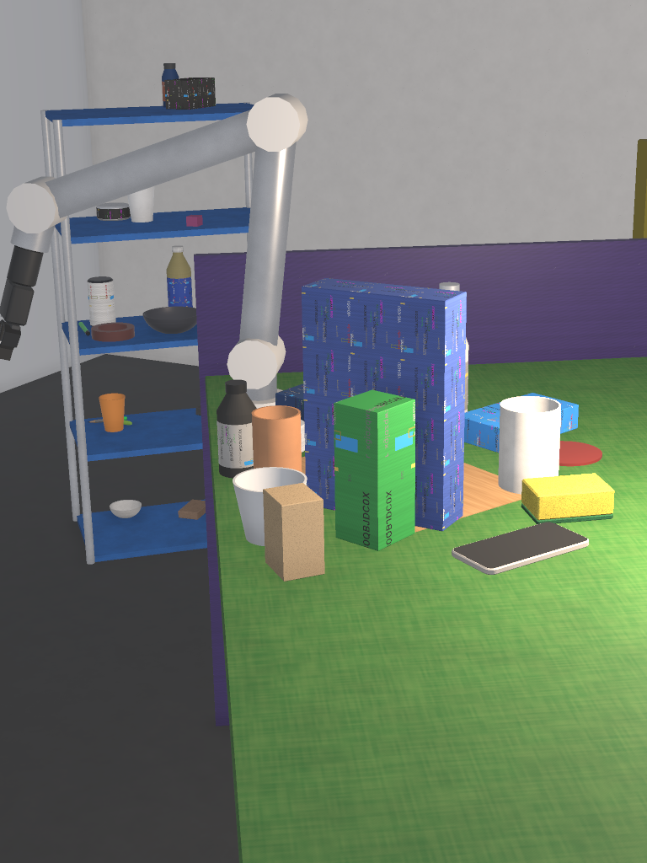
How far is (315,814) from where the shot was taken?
1096 millimetres

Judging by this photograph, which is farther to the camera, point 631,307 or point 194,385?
point 194,385

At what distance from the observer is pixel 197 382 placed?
16.342ft

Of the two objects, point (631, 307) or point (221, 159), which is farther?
point (631, 307)

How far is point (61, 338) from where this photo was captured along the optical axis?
11.483 ft

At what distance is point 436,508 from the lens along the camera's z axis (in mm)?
1666

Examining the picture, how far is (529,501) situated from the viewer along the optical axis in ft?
5.614

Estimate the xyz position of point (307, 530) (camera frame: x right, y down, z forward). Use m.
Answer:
(-0.018, 0.113, 1.530)

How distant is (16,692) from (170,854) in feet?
2.215

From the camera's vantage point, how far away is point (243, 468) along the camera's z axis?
1.871 meters

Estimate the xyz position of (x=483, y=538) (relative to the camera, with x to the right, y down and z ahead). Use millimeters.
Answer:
(198, 131, 1651)

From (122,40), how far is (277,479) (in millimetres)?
3665

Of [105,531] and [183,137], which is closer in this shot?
[183,137]

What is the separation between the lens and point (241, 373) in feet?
6.854

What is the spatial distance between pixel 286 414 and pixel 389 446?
0.905 ft

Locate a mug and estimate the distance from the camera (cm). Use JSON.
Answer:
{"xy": [276, 437], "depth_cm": 178.2}

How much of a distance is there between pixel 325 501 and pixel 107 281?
179.8cm

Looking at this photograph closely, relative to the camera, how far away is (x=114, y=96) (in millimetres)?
5041
